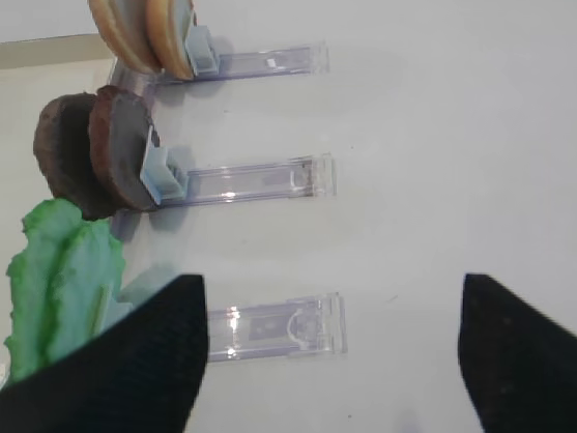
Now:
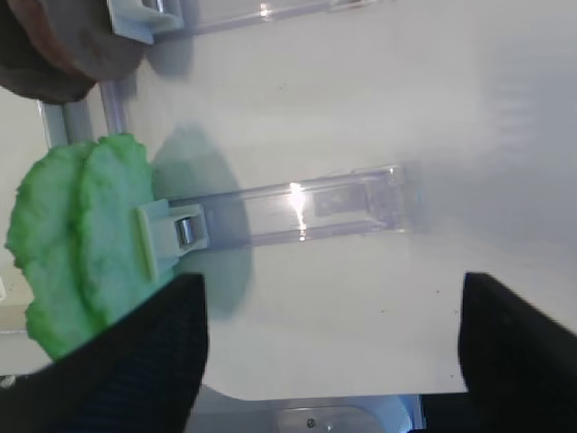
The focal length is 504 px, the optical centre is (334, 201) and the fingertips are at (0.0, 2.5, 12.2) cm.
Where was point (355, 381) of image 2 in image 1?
out of view
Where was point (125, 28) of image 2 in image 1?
[146, 180]
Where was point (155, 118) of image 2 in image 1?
[139, 257]
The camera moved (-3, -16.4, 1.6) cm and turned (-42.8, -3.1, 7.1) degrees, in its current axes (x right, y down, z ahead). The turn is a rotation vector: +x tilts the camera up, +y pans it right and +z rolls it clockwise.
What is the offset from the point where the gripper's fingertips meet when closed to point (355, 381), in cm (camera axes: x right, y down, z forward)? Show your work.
Same point in image 1: out of view, so can't triangulate
Estimated depth ≈ 30.3 cm
Right of the camera = (x − centre x) × depth / focal length = (355 − 334) × 30.3 / 504 = 1.3 cm
Down from the camera = (y − centre y) × depth / focal length = (381 − 201) × 30.3 / 504 = 10.8 cm
From the fingertips = (right, down, depth) − fingertips = (1.3, 10.8, 30.3) − (0.0, 2.5, 12.2) = (1.3, 8.3, 18.1) cm
Between the fingers? no
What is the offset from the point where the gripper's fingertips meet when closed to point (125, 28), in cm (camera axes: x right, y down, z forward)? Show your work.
Same point in image 1: (146, 180)
Lens distortion: small
With the camera's turn undone = (146, 180) rotated by (42.8, 3.1, -7.1) degrees = (82, -260)
Shift in y = -260 − 28 = -288 px
Pixels from centre = -260 − 201 = -461 px
Depth = (focal length × move down − pixels from centre × move ahead) / shift = (504 × (-16.4) − (-461) × 1.6) / (-288) = (-8265.6 − (-737.6)) / (-288) = -7528 / (-288) = 26.1 cm
Right of the camera = (x − centre x) × depth / focal length = (125 − 334) × 26.1 / 504 = -10.8 cm
Down from the camera = (y − centre y) × depth / focal length = (28 − 201) × 26.1 / 504 = -9.0 cm
From the fingertips = (right, down, depth) − fingertips = (-10.8, -9.0, 26.1) − (0.0, 2.5, 12.2) = (-10.8, -11.5, 13.9) cm
Between the fingers? no
